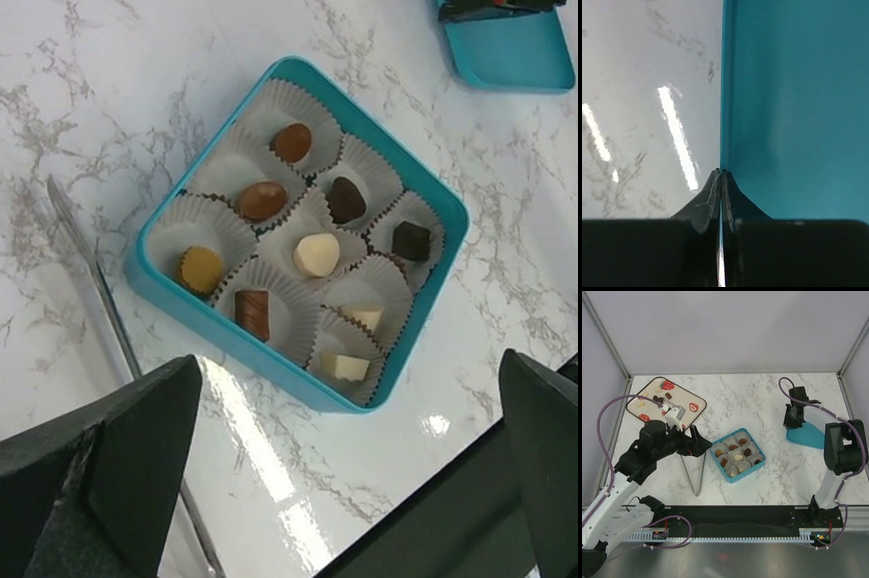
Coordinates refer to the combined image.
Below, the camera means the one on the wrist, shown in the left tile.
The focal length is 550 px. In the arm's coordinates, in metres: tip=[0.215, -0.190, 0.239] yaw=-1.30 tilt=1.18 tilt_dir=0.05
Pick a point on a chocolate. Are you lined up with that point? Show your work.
Chocolate: at (317, 255)
Spot straight below the gripper: (181, 403)
Error right in the picture ≈ 0.083 m
Error up in the picture ≈ 0.105 m
Picture right, in the arm's axes = (cos(yaw), sin(yaw)) = (cos(-1.30), sin(-1.30)) = (0.267, -0.964)
Picture up, in the arm's axes = (-sin(yaw), cos(yaw)) = (0.964, 0.267)
Move = error right × picture right + error up × picture up = 0.083 × (0.267, -0.964) + 0.105 × (0.964, 0.267) = (0.123, -0.052) m
Target = tip + move = (0.215, -0.190) + (0.123, -0.052) = (0.338, -0.242) m
Length of the move = √(0.123² + (-0.052)²) = 0.134 m
Lined up (within 0.02 m)? 0.134 ≥ 0.02, so no
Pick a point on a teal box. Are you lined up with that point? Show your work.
Teal box: at (223, 336)
Spot straight below the gripper: (181, 403)
Error right in the picture ≈ 0.015 m
Error up in the picture ≈ 0.039 m
Picture right, in the arm's axes = (cos(yaw), sin(yaw)) = (cos(-1.30), sin(-1.30)) = (0.267, -0.964)
Picture up, in the arm's axes = (-sin(yaw), cos(yaw)) = (0.964, 0.267)
Move = error right × picture right + error up × picture up = 0.015 × (0.267, -0.964) + 0.039 × (0.964, 0.267) = (0.042, -0.004) m
Target = tip + move = (0.215, -0.190) + (0.042, -0.004) = (0.257, -0.194) m
Length of the move = √(0.042² + (-0.004)²) = 0.042 m
Lined up (within 0.02 m)? 0.042 ≥ 0.02, so no
